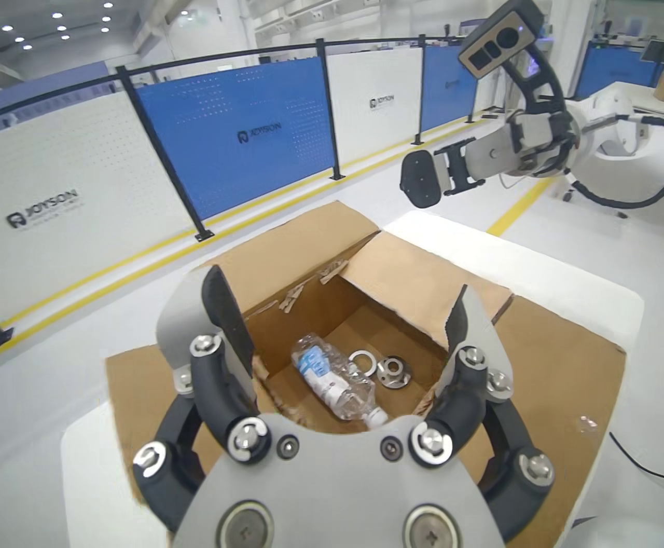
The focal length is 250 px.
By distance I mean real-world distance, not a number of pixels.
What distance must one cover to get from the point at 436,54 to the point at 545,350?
364.3 cm

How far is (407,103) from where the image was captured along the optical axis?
9.140ft

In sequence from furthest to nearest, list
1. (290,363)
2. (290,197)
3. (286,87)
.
1. (290,197)
2. (286,87)
3. (290,363)

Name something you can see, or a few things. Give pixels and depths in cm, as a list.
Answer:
- box (550,384): 22.4 cm

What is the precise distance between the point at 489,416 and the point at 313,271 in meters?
0.334

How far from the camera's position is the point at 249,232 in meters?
2.010

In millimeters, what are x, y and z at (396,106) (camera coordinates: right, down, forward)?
(652, -1880, 2707)

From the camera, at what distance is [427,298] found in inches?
13.45

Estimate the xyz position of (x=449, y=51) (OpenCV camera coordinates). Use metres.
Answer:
(1.309, -2.631, 2.752)

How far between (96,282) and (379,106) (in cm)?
296.6

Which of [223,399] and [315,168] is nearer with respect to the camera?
[223,399]

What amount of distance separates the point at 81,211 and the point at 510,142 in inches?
86.14

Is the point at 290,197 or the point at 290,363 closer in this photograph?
the point at 290,363

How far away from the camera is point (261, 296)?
0.356m

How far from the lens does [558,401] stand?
8.27 inches

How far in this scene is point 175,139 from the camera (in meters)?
1.624

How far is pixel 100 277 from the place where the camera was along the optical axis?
5.599 feet

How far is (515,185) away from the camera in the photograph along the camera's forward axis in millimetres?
2152
